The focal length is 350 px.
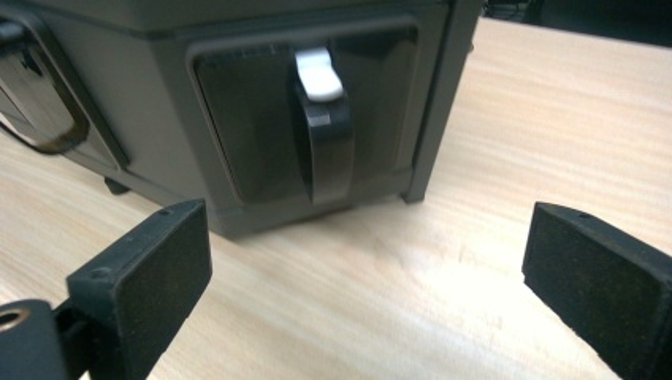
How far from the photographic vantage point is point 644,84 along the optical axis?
0.300 metres

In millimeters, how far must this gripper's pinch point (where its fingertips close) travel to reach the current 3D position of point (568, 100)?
266

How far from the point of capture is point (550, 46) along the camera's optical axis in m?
0.352

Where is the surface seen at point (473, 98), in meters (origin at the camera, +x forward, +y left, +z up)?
(0.287, -0.115, 0.076)

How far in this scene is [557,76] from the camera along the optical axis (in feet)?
1.021

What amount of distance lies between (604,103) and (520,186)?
0.138 meters

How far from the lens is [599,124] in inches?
10.32

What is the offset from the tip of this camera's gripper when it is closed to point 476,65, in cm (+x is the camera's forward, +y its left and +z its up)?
(21.4, -12.5, 12.5)

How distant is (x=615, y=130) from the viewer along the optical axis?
0.257m

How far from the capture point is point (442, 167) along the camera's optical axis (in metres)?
0.230

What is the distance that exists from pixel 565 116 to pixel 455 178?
0.124 metres

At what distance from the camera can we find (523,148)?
0.245m

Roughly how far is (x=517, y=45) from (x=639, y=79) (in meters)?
0.109

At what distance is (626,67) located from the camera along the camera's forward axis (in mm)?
322

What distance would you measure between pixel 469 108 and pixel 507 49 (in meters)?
0.123

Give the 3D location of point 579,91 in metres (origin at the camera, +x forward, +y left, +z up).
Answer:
(0.295, -0.210, 0.085)

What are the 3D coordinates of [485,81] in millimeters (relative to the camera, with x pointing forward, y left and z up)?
(307, -134, 97)

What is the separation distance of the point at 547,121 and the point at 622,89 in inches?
3.69

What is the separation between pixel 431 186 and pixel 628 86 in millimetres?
229

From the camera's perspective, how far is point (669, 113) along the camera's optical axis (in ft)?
0.886
